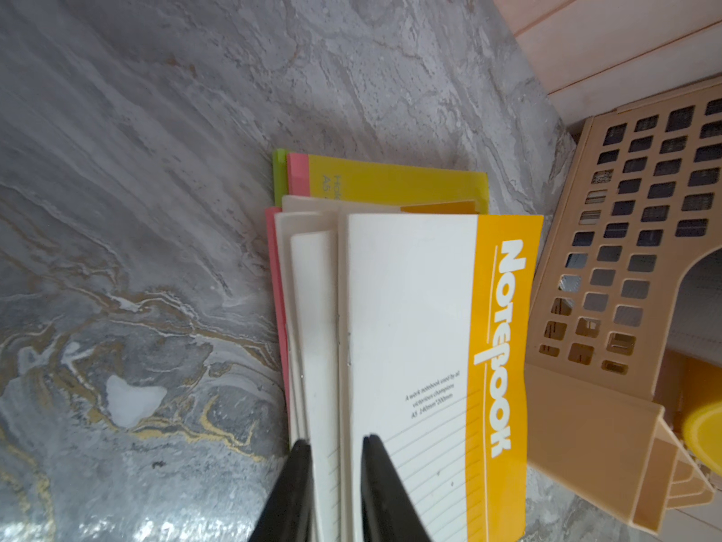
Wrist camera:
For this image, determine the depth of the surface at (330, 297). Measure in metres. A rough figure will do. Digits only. 0.12
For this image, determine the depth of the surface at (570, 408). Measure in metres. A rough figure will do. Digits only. 0.23
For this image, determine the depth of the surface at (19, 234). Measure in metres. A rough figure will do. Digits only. 0.09
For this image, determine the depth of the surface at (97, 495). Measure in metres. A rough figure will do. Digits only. 0.11
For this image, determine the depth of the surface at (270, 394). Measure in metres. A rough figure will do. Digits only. 0.15
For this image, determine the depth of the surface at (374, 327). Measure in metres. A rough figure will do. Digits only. 0.13
